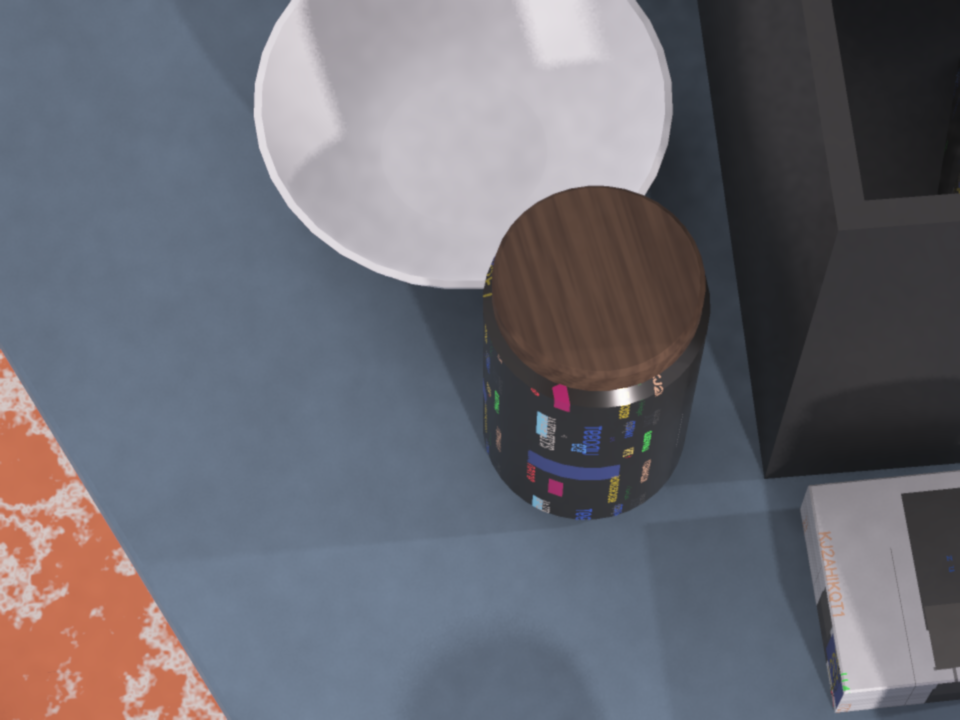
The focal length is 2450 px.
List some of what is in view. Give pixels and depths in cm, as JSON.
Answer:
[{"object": "bowl", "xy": [454, 121], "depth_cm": 102.8}]

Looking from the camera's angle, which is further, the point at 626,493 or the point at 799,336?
the point at 626,493

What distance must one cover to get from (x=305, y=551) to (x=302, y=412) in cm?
5.9

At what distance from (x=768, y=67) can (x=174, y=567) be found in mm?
300

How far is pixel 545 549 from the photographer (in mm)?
957

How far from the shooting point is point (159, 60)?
104.5 centimetres

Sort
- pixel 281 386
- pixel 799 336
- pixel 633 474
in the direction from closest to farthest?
1. pixel 799 336
2. pixel 633 474
3. pixel 281 386

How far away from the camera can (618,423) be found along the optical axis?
2.840ft

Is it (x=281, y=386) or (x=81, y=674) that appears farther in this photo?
(x=81, y=674)

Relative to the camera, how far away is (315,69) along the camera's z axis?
1016mm

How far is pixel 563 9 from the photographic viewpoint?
102.5cm

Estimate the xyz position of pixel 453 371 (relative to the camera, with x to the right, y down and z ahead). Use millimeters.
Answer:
(-11, 5, 987)

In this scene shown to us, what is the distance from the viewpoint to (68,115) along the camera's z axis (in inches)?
40.72

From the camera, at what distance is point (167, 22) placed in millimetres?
1052

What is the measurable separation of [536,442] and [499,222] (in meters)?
0.14

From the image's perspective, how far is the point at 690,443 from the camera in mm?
975

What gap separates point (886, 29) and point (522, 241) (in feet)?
0.89

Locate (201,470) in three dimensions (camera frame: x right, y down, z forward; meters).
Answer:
(-0.110, 0.044, 0.970)
